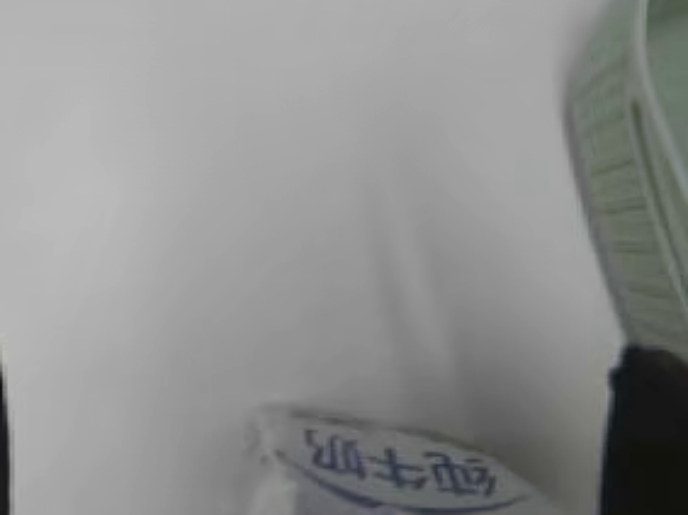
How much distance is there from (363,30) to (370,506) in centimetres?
15.0

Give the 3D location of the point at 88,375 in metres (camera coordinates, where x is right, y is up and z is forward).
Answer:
(-0.069, -0.032, 0.326)

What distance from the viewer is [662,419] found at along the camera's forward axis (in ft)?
0.349

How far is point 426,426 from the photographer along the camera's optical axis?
337 millimetres

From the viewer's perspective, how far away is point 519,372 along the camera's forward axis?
342mm

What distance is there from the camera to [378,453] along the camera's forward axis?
286mm

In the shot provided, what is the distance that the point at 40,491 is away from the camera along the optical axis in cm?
32.4

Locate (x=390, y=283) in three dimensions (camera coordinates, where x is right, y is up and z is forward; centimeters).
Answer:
(1.3, -0.7, 33.7)

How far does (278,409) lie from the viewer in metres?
0.322

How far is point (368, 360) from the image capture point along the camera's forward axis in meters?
0.336

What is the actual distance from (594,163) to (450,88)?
47 millimetres

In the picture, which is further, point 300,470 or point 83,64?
point 83,64

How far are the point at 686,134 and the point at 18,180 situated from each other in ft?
0.627

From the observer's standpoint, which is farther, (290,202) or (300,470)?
(290,202)

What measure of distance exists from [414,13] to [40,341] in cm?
14.0

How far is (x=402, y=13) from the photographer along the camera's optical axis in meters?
0.341

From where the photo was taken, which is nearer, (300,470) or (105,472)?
(300,470)

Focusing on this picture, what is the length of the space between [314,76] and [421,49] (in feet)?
0.106

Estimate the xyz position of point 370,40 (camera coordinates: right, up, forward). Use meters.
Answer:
(0.008, 0.063, 0.340)

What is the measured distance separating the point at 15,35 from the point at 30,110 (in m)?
0.022

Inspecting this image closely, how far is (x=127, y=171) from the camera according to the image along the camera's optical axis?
0.329m
